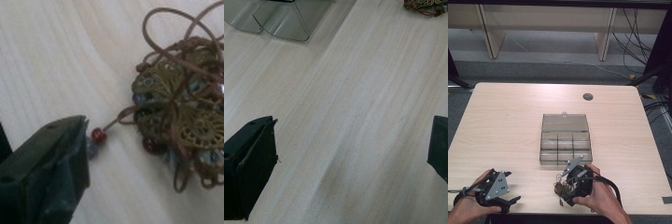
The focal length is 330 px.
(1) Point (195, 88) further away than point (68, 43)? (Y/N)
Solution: N
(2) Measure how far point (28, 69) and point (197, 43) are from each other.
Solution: Around 7.3 centimeters, point to point.
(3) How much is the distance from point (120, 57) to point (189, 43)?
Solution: Roughly 3.0 centimeters in a straight line.
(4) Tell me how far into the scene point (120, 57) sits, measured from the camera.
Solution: I'd say 14.4 centimeters.
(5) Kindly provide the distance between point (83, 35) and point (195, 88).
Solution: Roughly 5.6 centimeters in a straight line.
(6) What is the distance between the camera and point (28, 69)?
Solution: It's 15.3 centimeters away.
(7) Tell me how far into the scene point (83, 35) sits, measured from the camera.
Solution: Looks like 15.0 centimeters.
